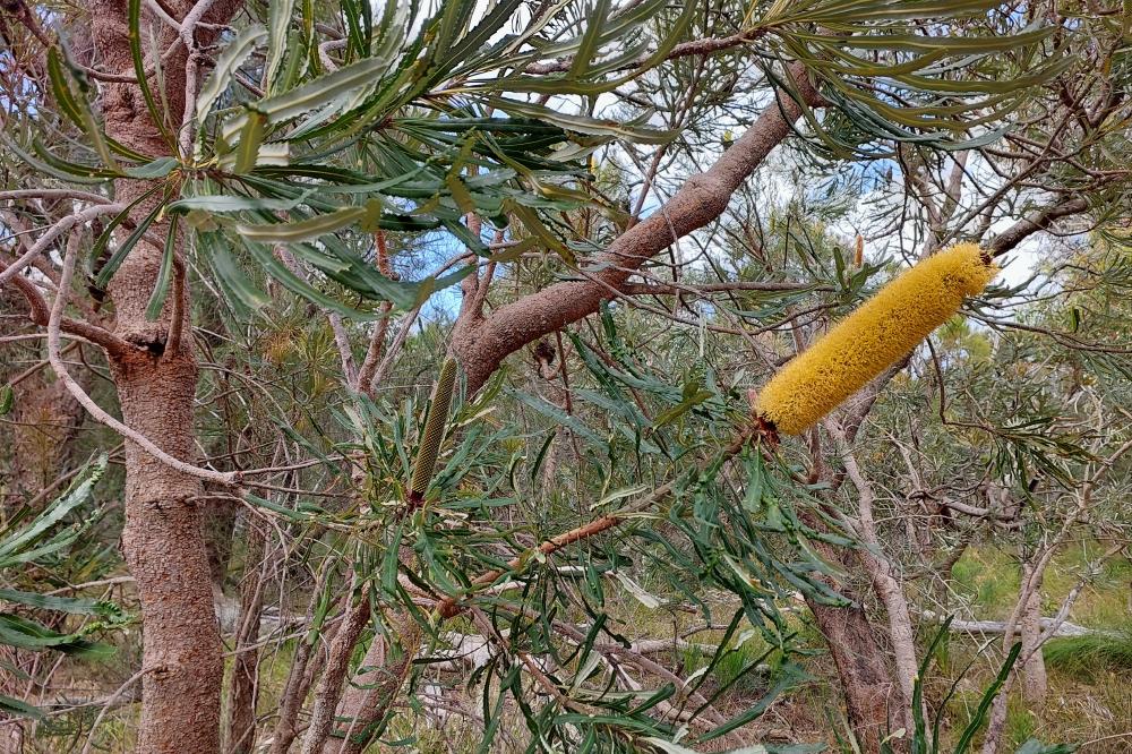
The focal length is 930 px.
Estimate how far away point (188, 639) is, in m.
1.019
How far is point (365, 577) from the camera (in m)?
0.807
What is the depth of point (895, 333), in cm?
73.1
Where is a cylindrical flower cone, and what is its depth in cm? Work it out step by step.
Pixel: (873, 339)
Opposite edges: (762, 420), (982, 253)
Apparent size = √((982 − 762)² + (420 − 253)²) = 276 px
Actual size ≈ 22.0 cm
Depth = focal length × actual size ÷ apparent size = 930 × 22.0 ÷ 276 = 74.1 cm
